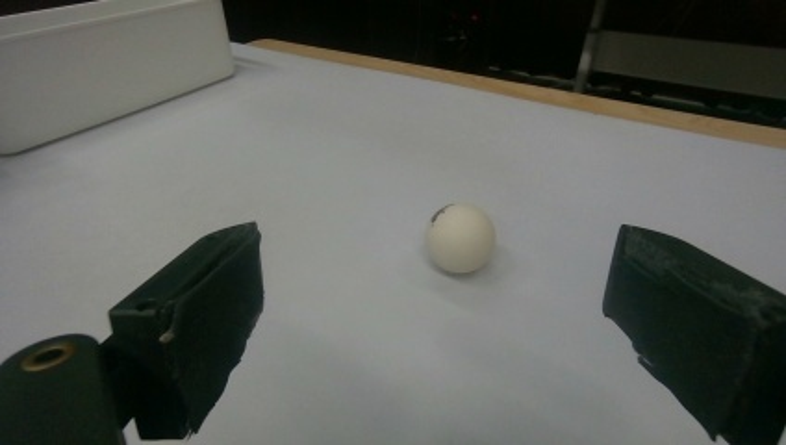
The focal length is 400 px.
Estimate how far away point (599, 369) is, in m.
0.192
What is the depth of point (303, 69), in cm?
54.0
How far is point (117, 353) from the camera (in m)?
0.061
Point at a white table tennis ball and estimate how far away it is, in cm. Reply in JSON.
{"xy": [462, 234], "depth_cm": 21.8}
